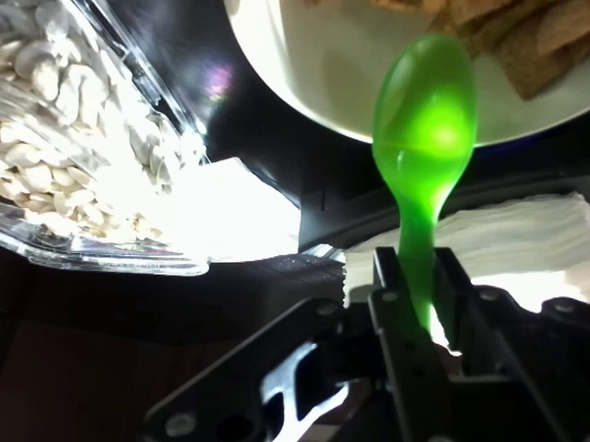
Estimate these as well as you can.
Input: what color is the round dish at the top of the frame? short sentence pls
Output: The dish is off-white.
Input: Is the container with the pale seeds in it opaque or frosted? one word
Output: Clear
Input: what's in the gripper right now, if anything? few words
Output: a green plastic spoon
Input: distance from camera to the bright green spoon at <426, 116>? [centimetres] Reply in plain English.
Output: Somewhere near 13.5 cm.
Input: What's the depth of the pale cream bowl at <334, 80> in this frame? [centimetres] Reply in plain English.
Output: The camera is 15.1 cm from the pale cream bowl at <334, 80>.
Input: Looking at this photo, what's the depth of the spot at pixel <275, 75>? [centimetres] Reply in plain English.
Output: The depth is 13.6 cm.
